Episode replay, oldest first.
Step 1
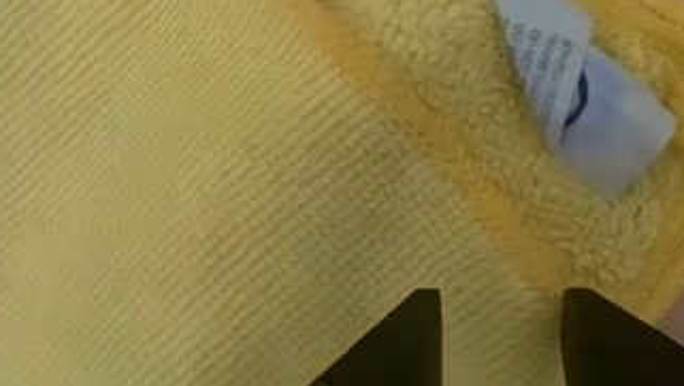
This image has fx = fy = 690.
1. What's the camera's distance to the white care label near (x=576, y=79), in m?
0.107m
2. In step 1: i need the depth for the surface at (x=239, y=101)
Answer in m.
0.124m
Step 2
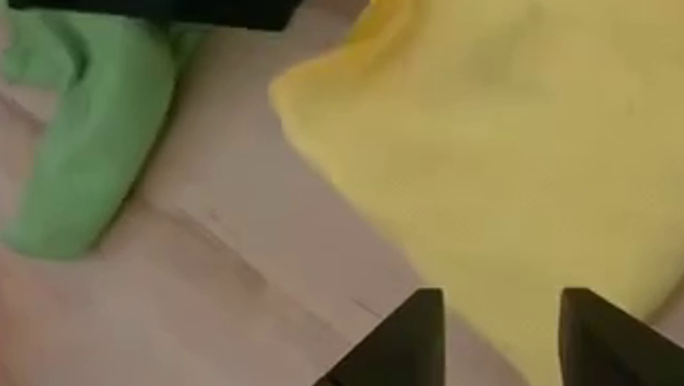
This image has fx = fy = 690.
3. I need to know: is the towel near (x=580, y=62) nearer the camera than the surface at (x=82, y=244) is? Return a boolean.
true
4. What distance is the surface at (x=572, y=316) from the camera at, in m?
0.095m
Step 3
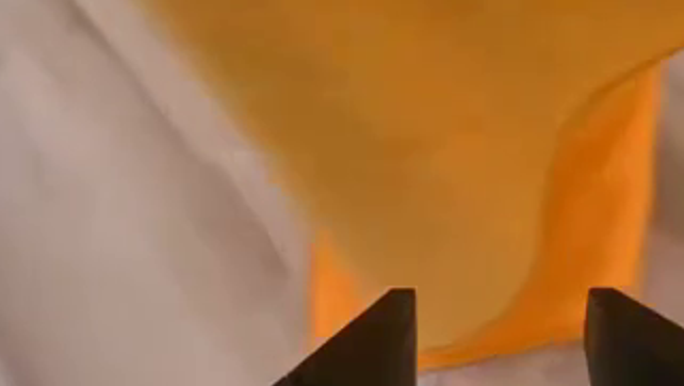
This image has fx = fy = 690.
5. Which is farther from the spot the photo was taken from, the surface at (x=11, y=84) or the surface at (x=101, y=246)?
the surface at (x=11, y=84)
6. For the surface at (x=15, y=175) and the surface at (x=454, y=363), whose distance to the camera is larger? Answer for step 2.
the surface at (x=15, y=175)
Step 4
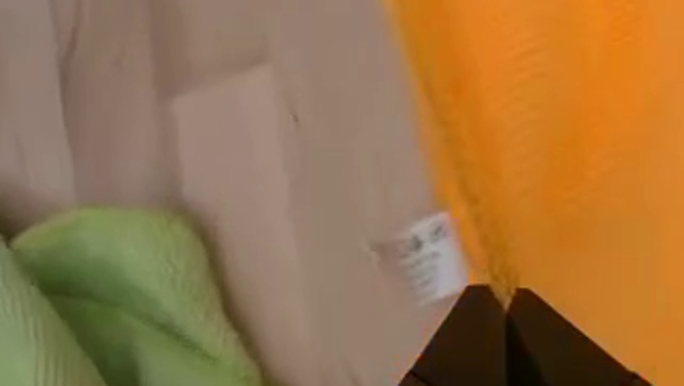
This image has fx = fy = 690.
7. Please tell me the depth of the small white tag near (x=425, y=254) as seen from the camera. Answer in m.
0.180m
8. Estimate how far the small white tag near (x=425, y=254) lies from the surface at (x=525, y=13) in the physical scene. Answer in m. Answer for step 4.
0.066m
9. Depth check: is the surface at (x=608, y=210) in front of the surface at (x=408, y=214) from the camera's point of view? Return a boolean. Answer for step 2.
true
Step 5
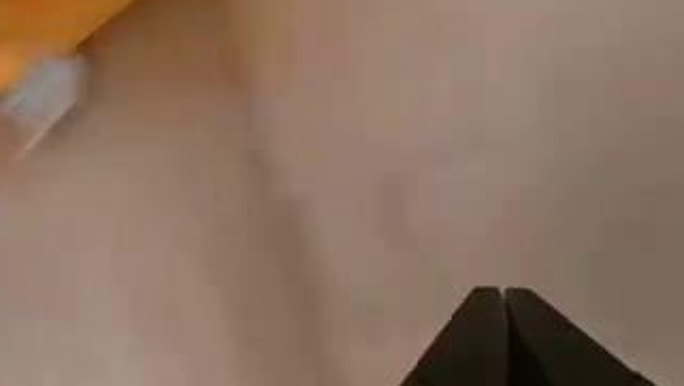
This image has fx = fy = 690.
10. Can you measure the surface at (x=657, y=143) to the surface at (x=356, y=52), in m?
0.056m
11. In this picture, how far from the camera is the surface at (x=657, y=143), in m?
0.108m
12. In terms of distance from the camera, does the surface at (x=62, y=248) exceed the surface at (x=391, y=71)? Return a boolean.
true
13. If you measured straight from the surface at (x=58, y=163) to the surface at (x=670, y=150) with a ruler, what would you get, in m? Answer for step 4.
0.207m
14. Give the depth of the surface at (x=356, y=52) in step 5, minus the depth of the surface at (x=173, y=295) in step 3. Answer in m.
-0.194m
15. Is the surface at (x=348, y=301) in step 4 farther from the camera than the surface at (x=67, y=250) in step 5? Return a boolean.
true
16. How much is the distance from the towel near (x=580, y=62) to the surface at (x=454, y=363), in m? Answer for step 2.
0.111m
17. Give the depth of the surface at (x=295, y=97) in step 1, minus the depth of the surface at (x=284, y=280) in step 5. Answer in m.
-0.022m
